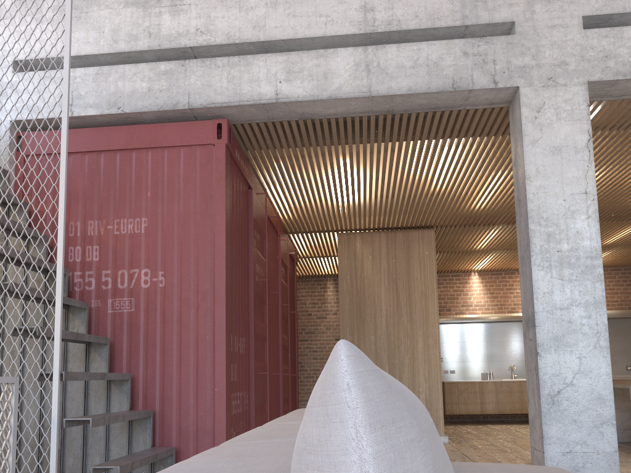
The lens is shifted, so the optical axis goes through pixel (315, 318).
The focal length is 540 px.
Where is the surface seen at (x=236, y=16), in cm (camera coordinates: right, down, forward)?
(-68, -258, 462)

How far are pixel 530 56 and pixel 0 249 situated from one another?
4.21m

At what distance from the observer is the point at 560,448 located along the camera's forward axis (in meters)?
3.99

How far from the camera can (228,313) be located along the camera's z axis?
14.9 feet

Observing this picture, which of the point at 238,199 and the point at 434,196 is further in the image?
the point at 434,196

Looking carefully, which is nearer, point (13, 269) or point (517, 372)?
point (13, 269)

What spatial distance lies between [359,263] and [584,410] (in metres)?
4.69

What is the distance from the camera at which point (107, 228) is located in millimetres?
4641

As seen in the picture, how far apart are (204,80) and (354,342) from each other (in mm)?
4527

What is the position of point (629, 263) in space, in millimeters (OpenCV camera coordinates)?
(6627, -1153, 11406)

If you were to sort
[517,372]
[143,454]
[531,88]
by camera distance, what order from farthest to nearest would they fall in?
[517,372]
[531,88]
[143,454]

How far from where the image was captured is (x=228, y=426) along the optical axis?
14.5 ft

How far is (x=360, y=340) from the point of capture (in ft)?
26.6

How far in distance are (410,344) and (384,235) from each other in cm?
171

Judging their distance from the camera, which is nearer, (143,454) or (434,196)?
(143,454)

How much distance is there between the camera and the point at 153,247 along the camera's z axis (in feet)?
15.0

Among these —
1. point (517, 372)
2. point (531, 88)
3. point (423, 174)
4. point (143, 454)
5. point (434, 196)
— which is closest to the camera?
point (143, 454)

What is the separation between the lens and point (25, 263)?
4224mm

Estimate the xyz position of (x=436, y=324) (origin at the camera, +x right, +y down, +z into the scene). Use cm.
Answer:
(180, 10, 804)

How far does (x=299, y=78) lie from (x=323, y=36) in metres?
0.42

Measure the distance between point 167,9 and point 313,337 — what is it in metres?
8.21

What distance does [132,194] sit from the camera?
15.3 ft

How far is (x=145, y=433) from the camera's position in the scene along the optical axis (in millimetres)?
4301
